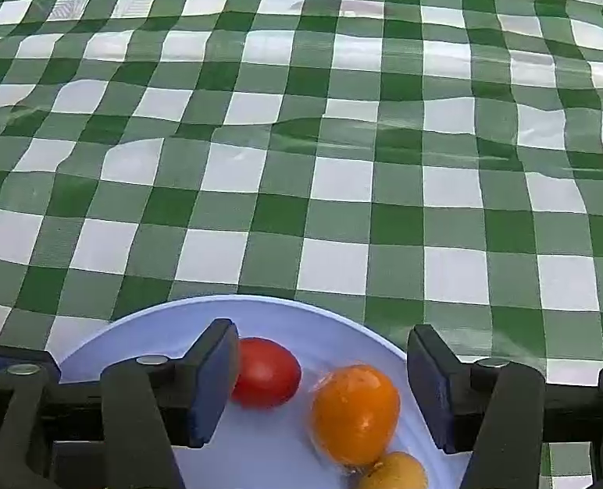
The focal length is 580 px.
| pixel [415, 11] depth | 16.5 inches |
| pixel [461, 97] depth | 14.2 inches |
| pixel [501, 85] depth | 14.4 inches |
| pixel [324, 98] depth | 14.5 inches |
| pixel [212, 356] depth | 4.7 inches |
